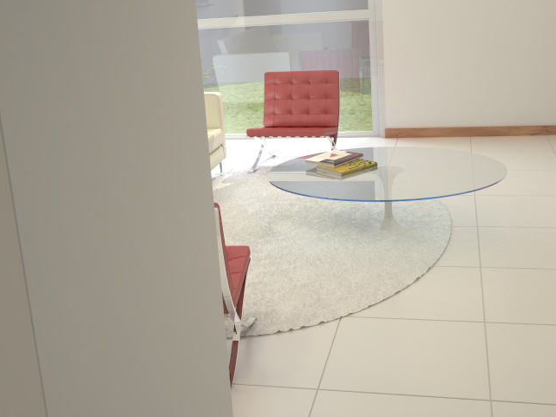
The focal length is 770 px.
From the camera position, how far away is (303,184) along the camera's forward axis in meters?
4.83

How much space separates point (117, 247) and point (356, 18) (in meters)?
6.56

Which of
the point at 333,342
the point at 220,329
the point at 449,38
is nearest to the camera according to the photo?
the point at 220,329

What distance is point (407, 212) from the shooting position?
17.7 ft

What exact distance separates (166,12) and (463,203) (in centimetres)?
434

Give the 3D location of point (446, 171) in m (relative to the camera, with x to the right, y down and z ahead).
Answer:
(1.07, -0.24, 4.90)

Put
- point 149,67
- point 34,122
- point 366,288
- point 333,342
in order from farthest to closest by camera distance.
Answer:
point 366,288
point 333,342
point 149,67
point 34,122

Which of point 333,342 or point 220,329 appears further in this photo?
point 333,342

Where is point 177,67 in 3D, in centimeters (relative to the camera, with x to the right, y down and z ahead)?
(-21, -30, 159)

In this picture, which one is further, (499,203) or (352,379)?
(499,203)

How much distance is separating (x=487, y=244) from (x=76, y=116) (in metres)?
3.94

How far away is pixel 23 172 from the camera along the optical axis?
1.02 metres

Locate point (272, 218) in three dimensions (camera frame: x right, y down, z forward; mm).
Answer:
(-38, 72, 5479)

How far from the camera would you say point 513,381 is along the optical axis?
325 centimetres

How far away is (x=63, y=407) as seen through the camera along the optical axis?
114 cm

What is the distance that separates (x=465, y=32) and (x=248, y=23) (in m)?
2.15

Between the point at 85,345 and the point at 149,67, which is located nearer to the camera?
the point at 85,345

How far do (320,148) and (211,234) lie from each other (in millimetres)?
5730

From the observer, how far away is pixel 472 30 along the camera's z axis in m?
7.25

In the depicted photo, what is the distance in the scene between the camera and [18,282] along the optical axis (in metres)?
1.04

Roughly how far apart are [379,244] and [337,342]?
4.29ft

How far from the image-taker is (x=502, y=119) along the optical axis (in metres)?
7.44

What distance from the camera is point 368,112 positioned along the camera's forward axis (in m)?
7.77
